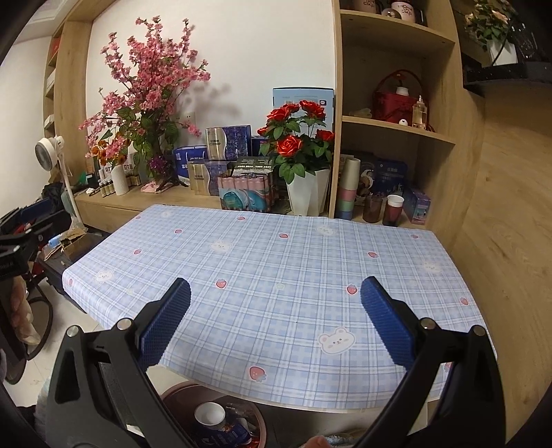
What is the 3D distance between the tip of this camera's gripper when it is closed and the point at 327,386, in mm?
267

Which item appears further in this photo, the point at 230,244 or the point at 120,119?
the point at 120,119

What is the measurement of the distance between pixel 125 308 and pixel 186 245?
276 mm

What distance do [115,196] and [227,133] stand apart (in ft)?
3.013

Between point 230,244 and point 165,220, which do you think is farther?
point 165,220

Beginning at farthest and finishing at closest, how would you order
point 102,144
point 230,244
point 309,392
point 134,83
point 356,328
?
point 102,144
point 134,83
point 230,244
point 356,328
point 309,392

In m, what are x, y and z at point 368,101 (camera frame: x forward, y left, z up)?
(0.758, -0.400, 0.524)

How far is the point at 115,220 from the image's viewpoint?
41.71 inches

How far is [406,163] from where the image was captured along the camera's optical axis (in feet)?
2.777

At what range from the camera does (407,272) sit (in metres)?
0.474

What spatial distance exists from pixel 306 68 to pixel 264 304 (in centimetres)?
98.0

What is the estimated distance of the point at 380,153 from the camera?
871 mm

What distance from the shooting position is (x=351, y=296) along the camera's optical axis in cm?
42.5

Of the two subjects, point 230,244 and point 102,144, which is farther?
point 102,144

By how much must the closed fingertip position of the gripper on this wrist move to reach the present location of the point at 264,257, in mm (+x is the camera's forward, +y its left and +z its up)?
(423, 33, -59)

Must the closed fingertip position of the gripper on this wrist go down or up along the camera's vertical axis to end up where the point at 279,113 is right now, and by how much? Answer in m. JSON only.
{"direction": "up", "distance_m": 0.365}

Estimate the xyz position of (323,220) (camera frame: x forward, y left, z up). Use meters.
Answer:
(0.723, -0.160, 0.004)

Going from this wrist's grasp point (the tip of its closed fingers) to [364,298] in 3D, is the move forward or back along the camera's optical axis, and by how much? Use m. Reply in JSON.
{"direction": "back", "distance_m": 0.025}

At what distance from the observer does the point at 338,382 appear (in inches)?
10.10

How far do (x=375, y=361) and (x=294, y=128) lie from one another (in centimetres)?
61.3

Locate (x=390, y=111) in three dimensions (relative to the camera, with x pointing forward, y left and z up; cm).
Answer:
(66.1, -44.3, 42.7)

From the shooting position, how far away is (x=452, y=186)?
21.36 inches

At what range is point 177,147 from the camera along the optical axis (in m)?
1.170

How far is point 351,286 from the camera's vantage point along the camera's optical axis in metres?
0.450

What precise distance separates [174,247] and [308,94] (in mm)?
793

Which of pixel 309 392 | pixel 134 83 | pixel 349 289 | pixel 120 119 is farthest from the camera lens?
pixel 120 119

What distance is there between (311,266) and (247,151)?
0.619 m
